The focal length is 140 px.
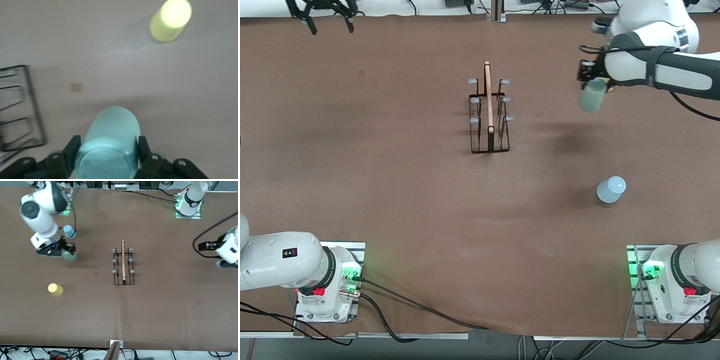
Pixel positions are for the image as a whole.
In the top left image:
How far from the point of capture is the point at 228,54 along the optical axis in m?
0.349

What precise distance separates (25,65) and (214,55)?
0.486m

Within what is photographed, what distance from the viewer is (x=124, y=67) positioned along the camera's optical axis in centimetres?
36.7

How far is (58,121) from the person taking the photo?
39.3cm

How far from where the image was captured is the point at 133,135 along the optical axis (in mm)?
147

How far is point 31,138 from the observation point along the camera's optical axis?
0.404m

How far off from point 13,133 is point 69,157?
1.282 ft

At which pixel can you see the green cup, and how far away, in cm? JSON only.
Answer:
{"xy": [107, 145], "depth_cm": 11.9}

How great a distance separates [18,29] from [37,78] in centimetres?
13.4

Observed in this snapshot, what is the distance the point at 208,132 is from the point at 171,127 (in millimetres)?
98

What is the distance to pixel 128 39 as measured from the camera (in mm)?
359

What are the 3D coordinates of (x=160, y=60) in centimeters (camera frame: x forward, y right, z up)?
(36.0, 10.2, 7.5)

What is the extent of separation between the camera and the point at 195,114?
0.370m

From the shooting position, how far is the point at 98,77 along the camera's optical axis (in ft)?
1.226

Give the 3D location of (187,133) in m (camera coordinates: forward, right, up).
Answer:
(0.377, 0.176, -0.115)

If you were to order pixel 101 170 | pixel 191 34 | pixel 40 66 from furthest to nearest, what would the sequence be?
pixel 40 66 > pixel 191 34 > pixel 101 170

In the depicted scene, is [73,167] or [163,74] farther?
[163,74]

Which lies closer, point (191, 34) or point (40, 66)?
point (191, 34)
